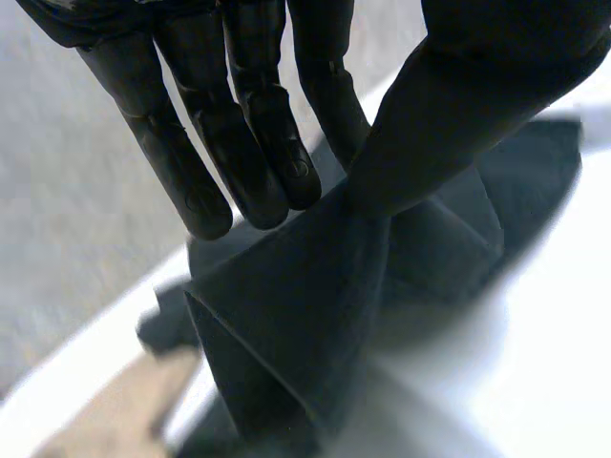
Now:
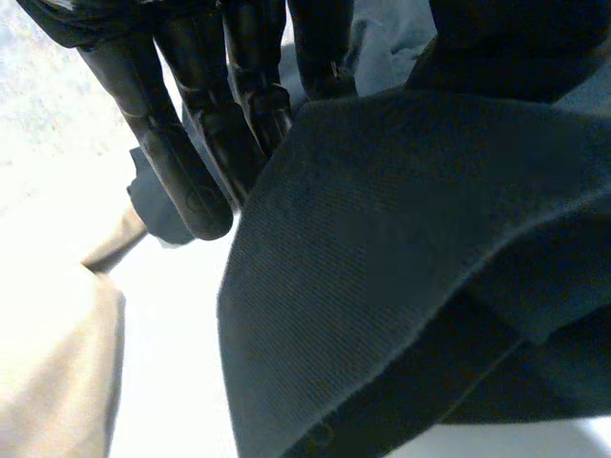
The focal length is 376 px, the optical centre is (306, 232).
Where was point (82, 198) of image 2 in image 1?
[105, 346]
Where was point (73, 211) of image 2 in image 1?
[100, 359]
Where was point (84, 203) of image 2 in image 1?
[109, 351]
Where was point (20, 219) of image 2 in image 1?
[45, 372]
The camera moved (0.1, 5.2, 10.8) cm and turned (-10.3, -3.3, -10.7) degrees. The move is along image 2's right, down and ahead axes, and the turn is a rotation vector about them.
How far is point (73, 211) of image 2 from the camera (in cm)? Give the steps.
In image 1: (100, 359)
Lens distortion: small
Without the rotation = (100, 359) rotated by (10.3, 3.3, 10.7) degrees = (121, 250)
Shift in x = 121 − 73 = 48 px
Pixels from centre = 121 − 306 = -185 px
Depth = (focal length × move right − pixels from centre × move ahead) ÷ shift = (376 × 0.1 − (-185) × 10.8) ÷ 48 = (37.6 − (-1998)) ÷ 48 = 2035.6 ÷ 48 = 42.4 cm
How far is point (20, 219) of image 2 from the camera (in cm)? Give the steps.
In image 1: (45, 372)
Lens distortion: small
Without the rotation = (45, 372) rotated by (10.3, 3.3, 10.7) degrees = (71, 251)
Shift in x = 71 − 20 = 51 px
Pixels from centre = 71 − 306 = -235 px
Depth = (focal length × move right − pixels from centre × move ahead) ÷ shift = (376 × 0.1 − (-235) × 10.8) ÷ 51 = (37.6 − (-2538)) ÷ 51 = 2575.6 ÷ 51 = 50.5 cm
